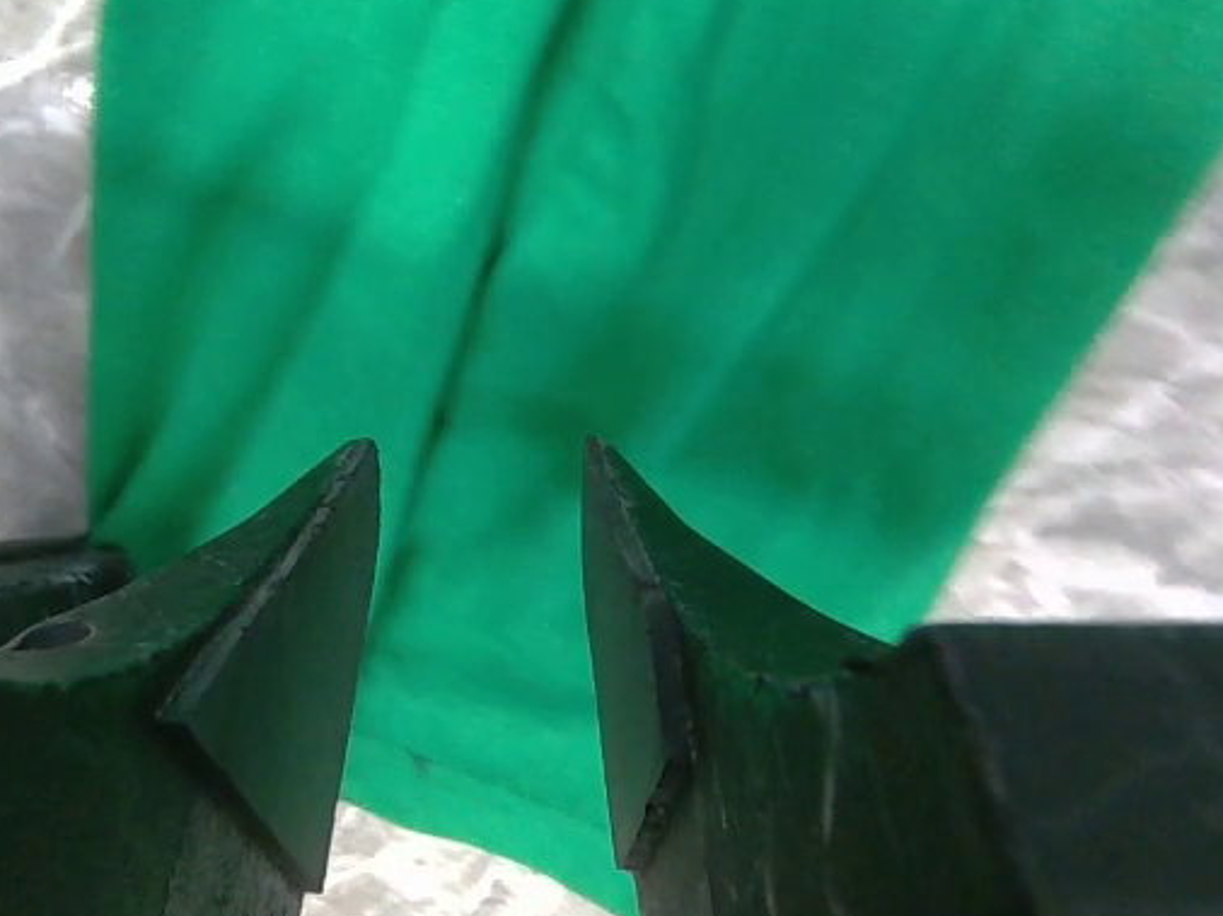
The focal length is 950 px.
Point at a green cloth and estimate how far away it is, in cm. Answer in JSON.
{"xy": [745, 124], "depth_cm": 16.7}
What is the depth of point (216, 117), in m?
0.180
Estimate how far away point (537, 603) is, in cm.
21.3
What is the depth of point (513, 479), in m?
0.205
